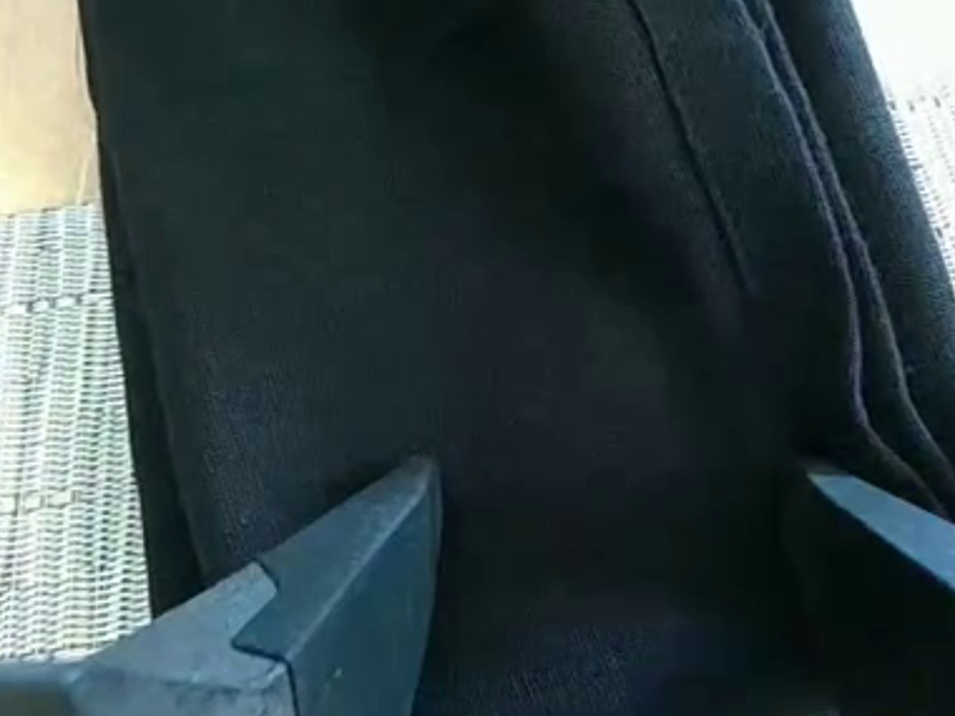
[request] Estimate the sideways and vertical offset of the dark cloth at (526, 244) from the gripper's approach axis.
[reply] 1.3 centimetres to the left, 2.9 centimetres up.
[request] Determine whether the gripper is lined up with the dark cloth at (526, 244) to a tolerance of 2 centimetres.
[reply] No.
